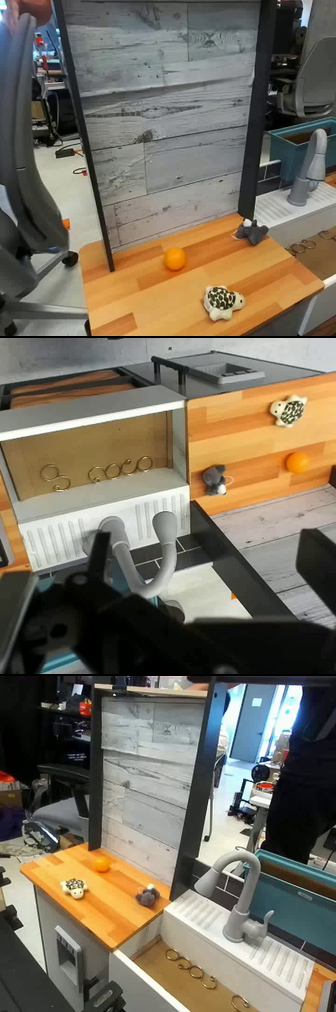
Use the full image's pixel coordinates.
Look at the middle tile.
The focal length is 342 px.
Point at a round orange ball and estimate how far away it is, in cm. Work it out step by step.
Location: (297, 462)
Edge pixels: (285, 464), (309, 461)
Size in pixels = √((309 - 285)² + (464 - 461)²) = 24 px
Real size ≈ 4.9 cm
Distance from the camera = focal length · real size / size in pixels = 342 · 4.9 / 24 = 69.8 cm
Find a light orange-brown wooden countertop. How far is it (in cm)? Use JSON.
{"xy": [238, 436], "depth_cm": 64.1}
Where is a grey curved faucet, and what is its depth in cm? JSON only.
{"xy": [169, 556], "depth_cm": 48.3}
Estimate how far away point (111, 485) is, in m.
0.685
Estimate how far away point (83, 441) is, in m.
0.639
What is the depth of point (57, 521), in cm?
61.0
